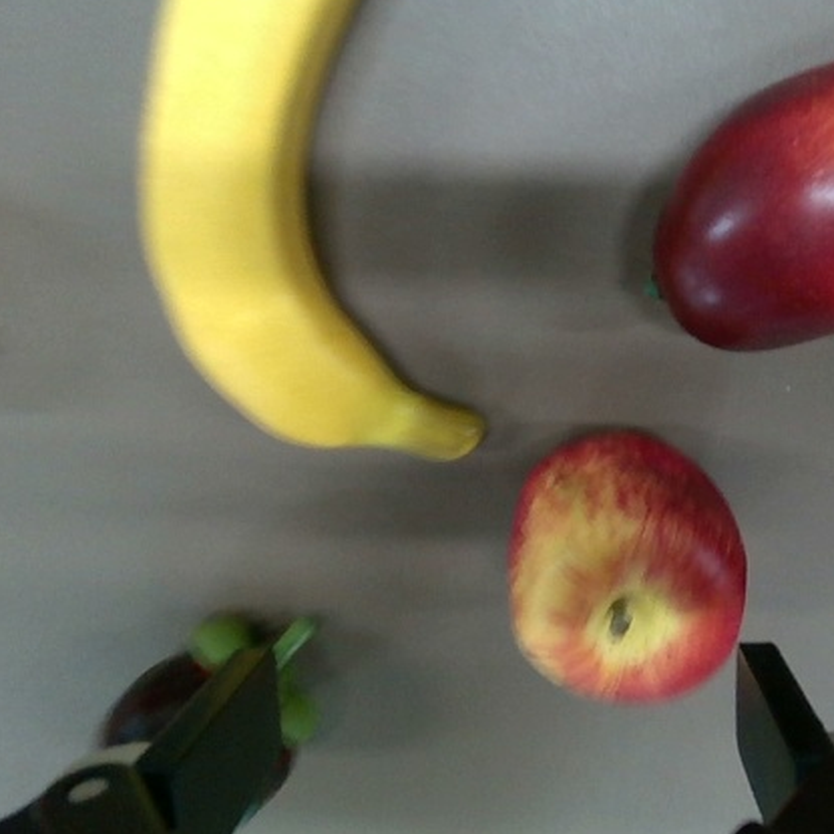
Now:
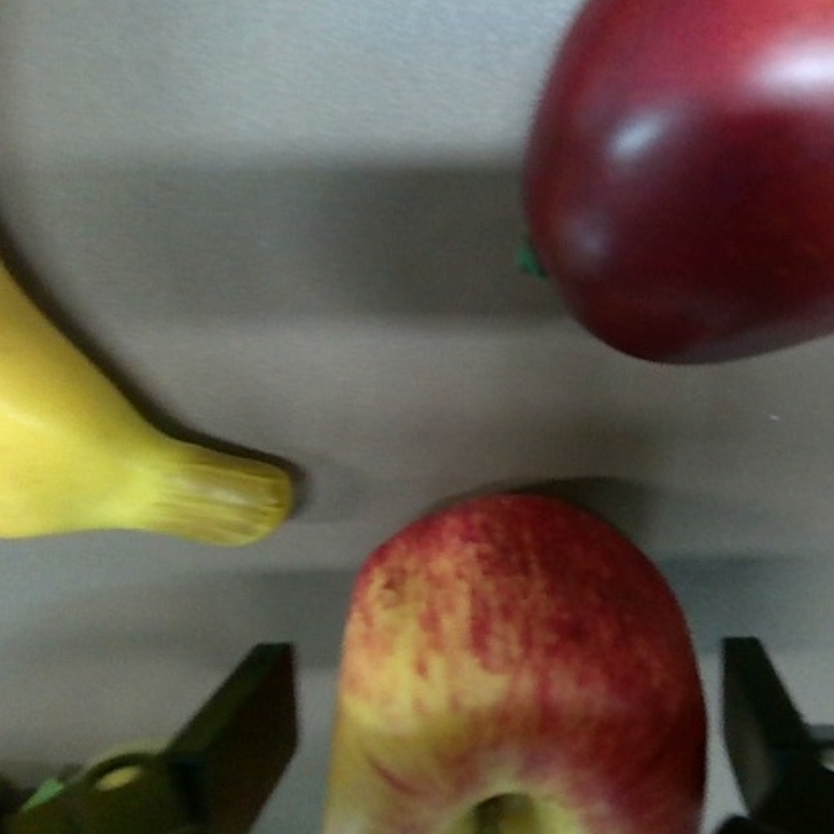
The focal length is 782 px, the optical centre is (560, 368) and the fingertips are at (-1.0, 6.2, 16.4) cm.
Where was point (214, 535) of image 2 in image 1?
[432, 453]
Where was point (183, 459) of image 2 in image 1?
[421, 405]
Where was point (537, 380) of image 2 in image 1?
[638, 359]
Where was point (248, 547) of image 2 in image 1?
[450, 462]
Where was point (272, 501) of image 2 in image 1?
[473, 431]
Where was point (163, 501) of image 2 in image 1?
[410, 430]
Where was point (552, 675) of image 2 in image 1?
[663, 524]
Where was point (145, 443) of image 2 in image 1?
[403, 394]
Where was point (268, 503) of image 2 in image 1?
[471, 433]
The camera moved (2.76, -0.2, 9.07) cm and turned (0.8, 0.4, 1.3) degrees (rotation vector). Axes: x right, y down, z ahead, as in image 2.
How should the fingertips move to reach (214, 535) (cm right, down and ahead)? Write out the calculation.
Match in image 1: (432, 453)
Lens distortion: small
Corrected for the turn = (432, 453) rotated by (-0.8, -0.4, -1.3) degrees = (428, 467)
Parallax in x = 428 − 214 = 214 px
Pixels from centre = 428 − 560 = -132 px
Depth = (focal length × move right − pixels from centre × move ahead) / parallax = (782 × 2.76 − (-132) × 9.07) / 214 = (2158.32 − (-1197.24)) / 214 = 3355.56 / 214 = 15.7 cm
Right of the camera = (x − centre x) × depth / focal length = (214 − 560) × 15.7 / 782 = -6.9 cm
Down from the camera = (y − centre y) × depth / focal length = (535 − 368) × 15.7 / 782 = 3.4 cm
From the fingertips = (right, down, depth) − fingertips = (-6.9, 3.4, 15.7) − (-1.0, 6.2, 16.4) = (-5.9, -2.8, -0.7) cm
Would the fingertips close on that exact spot? no
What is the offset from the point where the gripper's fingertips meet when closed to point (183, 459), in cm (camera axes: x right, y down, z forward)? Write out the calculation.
Match in image 1: (421, 405)
Lens distortion: small
Corrected for the turn = (421, 405) rotated by (-0.8, -0.4, -1.3) degrees = (416, 419)
Parallax in x = 416 − 183 = 233 px
Pixels from centre = 416 − 560 = -144 px
Depth = (focal length × move right − pixels from centre × move ahead) / parallax = (782 × 2.76 − (-144) × 9.07) / 233 = (2158.32 − (-1306.08)) / 233 = 3464.4 / 233 = 14.9 cm
Right of the camera = (x − centre x) × depth / focal length = (183 − 560) × 14.9 / 782 = -7.2 cm
Down from the camera = (y − centre y) × depth / focal length = (459 − 368) × 14.9 / 782 = 1.7 cm
From the fingertips = (right, down, depth) − fingertips = (-7.2, 1.7, 14.9) − (-1.0, 6.2, 16.4) = (-6.2, -4.5, -1.5) cm
Would the fingertips close on that exact spot? no
